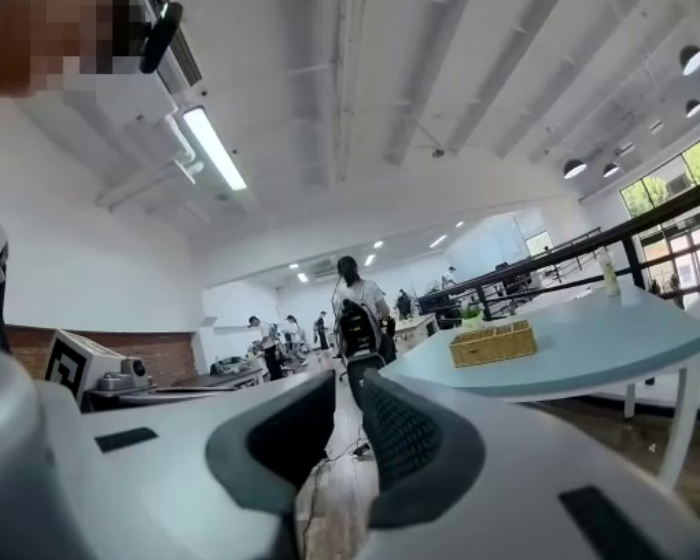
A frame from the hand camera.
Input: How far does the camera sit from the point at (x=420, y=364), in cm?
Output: Looks like 90.1 cm.
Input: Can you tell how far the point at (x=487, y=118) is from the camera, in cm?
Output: 292.5 cm, roughly.
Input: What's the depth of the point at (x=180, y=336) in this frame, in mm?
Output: Its depth is about 2514 mm.
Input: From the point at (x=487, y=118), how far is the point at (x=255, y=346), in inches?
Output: Estimated: 265.4 in.
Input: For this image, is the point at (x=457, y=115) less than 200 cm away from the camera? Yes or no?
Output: no
